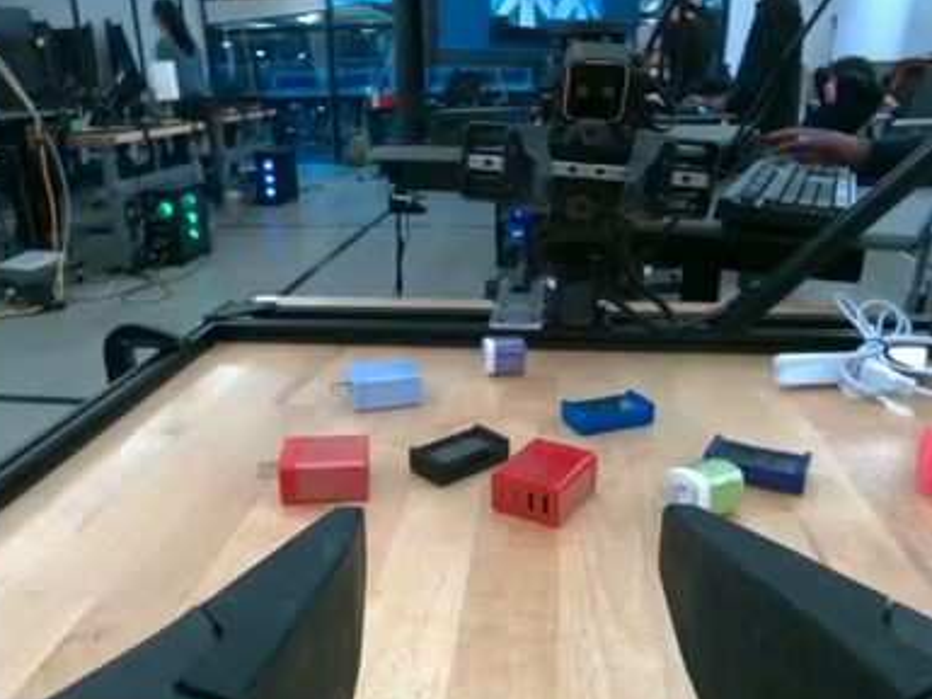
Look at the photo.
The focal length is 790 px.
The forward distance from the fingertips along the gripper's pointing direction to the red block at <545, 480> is 32.0 cm.
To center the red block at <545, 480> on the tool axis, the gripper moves 5.2 cm right and 14.9 cm down.
